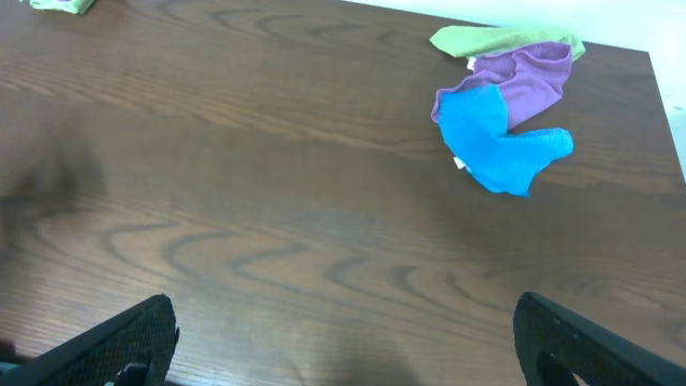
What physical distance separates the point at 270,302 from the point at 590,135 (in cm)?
61.3

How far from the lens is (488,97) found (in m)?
0.530

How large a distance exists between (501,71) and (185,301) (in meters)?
0.632

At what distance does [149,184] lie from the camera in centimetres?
53.5

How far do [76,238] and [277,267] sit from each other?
0.293 meters

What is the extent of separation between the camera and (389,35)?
2.276 ft

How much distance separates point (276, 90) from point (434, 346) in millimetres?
482

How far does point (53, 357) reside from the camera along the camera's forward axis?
0.200 ft

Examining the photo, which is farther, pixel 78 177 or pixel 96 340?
pixel 78 177

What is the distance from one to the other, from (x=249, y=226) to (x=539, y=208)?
17.98 inches

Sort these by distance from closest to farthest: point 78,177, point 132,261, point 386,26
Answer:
1. point 132,261
2. point 78,177
3. point 386,26

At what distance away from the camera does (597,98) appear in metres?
0.659

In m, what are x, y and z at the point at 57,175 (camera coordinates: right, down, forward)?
(-0.440, -0.027, 0.530)

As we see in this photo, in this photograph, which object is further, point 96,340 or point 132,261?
point 132,261

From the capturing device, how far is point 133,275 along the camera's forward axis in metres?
0.481

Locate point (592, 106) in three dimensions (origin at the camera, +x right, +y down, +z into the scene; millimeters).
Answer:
(464, -161, 651)

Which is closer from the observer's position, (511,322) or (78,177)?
(511,322)

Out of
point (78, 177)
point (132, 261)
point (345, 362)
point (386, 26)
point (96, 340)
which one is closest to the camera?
point (96, 340)

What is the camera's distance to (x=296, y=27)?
2.250ft

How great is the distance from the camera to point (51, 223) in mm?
501

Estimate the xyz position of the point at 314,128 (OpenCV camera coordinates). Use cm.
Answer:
(-4.8, -11.0, 59.4)

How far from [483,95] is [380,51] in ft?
0.767

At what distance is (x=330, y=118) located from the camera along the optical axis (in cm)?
60.5
